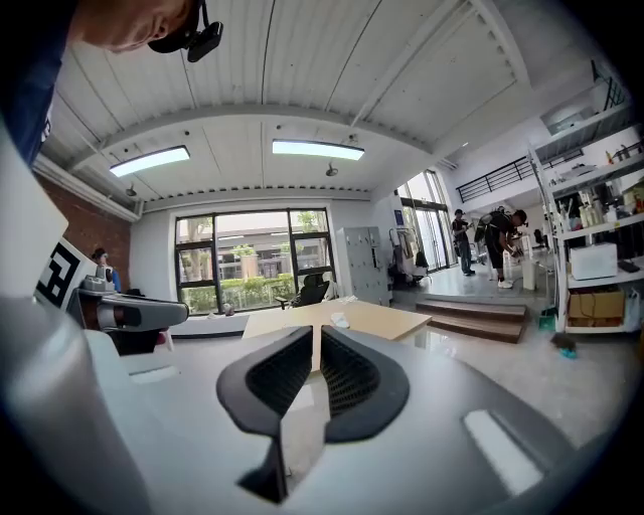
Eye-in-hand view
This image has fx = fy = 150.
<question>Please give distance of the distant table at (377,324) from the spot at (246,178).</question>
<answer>2.74m.</answer>
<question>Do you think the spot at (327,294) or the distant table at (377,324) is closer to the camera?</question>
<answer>The distant table at (377,324).</answer>
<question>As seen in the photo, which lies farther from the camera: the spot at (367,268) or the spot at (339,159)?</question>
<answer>The spot at (367,268).</answer>
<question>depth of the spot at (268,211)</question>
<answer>3.04m.</answer>
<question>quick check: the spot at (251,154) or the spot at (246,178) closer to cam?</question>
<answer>The spot at (251,154).</answer>
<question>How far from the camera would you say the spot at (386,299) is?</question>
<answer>2.81m.</answer>
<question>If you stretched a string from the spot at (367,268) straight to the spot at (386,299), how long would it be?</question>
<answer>0.78m.</answer>
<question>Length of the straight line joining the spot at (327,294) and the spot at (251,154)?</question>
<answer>2.77m.</answer>
